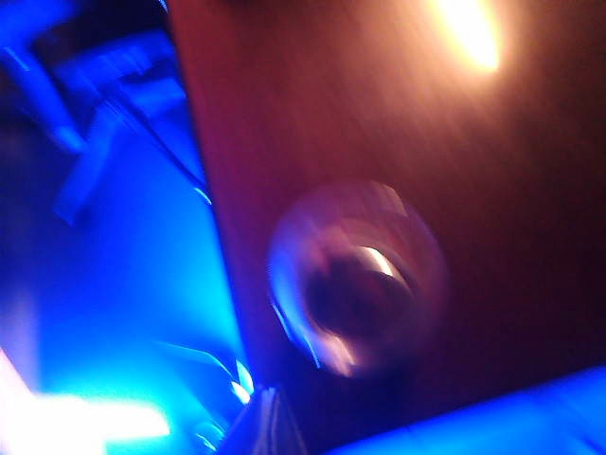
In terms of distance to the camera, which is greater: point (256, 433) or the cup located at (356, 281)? The cup located at (356, 281).
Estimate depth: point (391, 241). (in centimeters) Around 28.4 cm.
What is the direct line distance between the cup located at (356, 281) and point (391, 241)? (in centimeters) Around 3.5 cm.
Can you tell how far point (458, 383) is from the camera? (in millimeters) Around 256 mm.
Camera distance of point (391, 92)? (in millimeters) Around 327 mm.
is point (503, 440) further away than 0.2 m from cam Yes.
